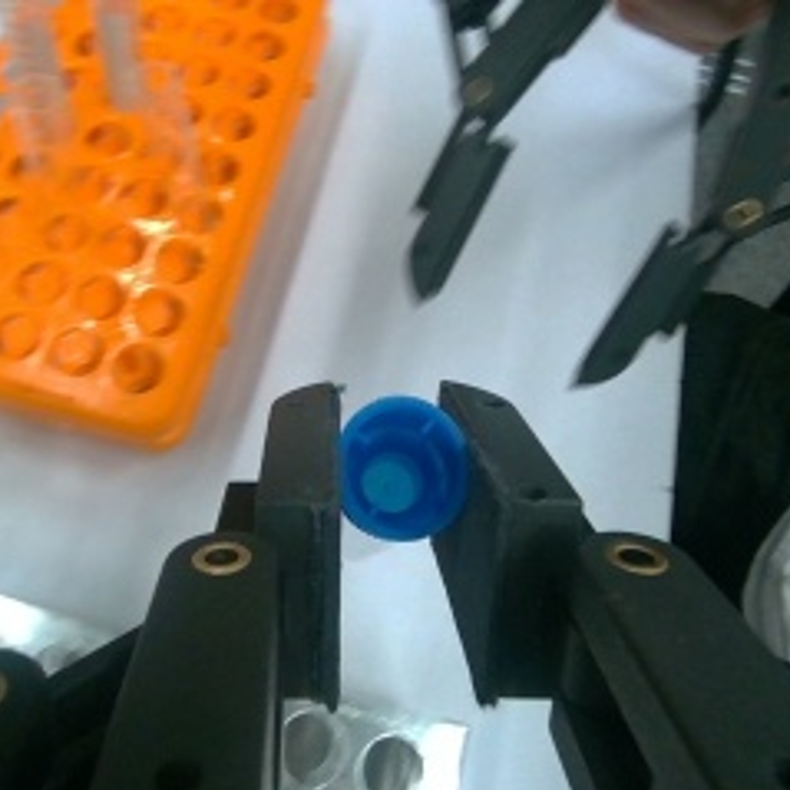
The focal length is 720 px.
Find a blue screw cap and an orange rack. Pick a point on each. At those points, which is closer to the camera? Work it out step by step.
Blue screw cap: at (401, 437), depth: about 9.2 cm
Orange rack: at (44, 289), depth: about 26.2 cm
Comparison: 9.2 < 26.2
Answer: blue screw cap
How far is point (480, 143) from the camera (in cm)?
16.0
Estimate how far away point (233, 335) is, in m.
0.311
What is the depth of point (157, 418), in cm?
24.5
